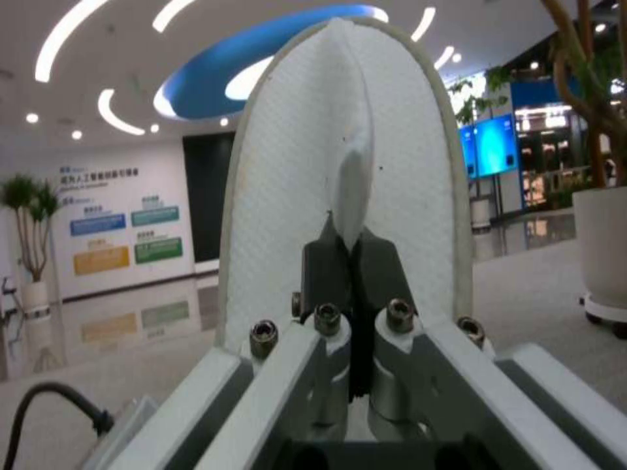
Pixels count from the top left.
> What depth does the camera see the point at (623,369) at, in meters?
1.086
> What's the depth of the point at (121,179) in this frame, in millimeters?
5776
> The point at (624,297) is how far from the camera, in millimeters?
1275
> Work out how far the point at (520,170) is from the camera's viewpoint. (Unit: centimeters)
540.2
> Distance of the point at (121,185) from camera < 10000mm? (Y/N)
Y.
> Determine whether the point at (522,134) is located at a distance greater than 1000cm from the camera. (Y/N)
N.
